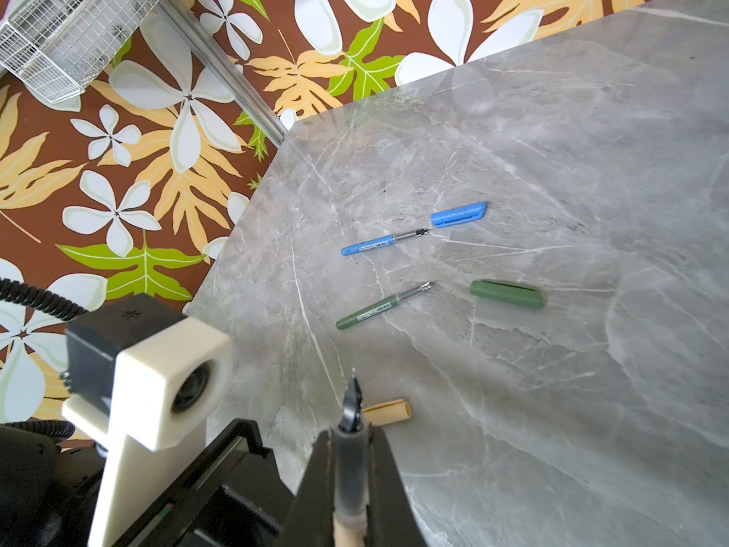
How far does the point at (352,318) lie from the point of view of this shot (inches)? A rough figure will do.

Approximately 14 inches.

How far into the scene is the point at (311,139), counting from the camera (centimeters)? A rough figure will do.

Around 65 centimeters.

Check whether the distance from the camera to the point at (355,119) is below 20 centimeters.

nope

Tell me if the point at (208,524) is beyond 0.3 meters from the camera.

nope

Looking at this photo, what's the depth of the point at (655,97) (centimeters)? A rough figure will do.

30 centimeters from the camera.

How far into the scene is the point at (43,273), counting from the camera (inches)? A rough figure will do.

Looks like 18 inches.

